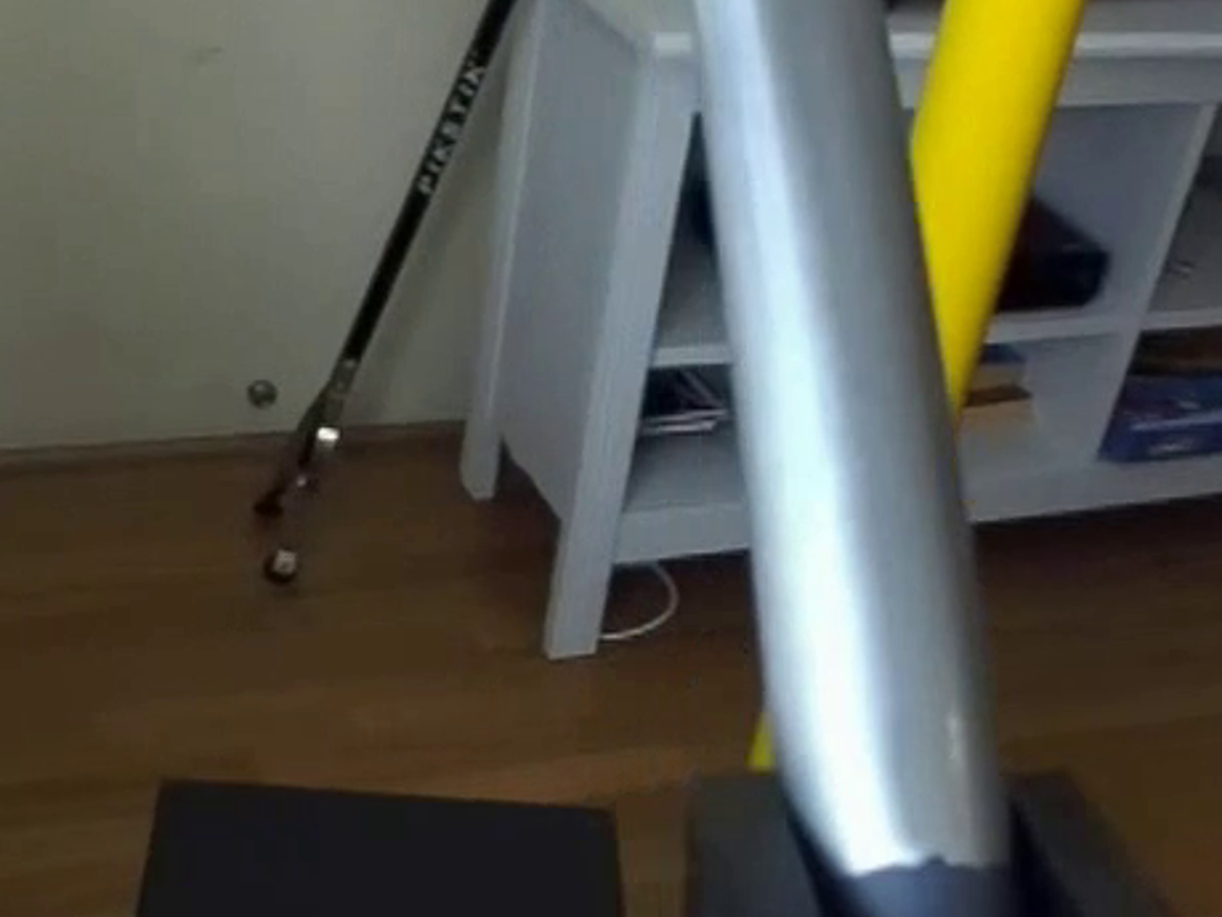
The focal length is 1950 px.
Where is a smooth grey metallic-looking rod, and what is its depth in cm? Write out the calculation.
Location: (867, 599)
Opposite edges: (727, 324), (925, 296)
Apparent size = √((925 − 727)² + (324 − 296)²) = 200 px
Real size ≈ 1.6 cm
Distance from the camera = focal length × real size ÷ apparent size = 1950 × 1.6 ÷ 200 = 15.6 cm
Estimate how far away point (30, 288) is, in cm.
194.4
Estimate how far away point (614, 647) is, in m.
1.945
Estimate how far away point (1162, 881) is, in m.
1.769
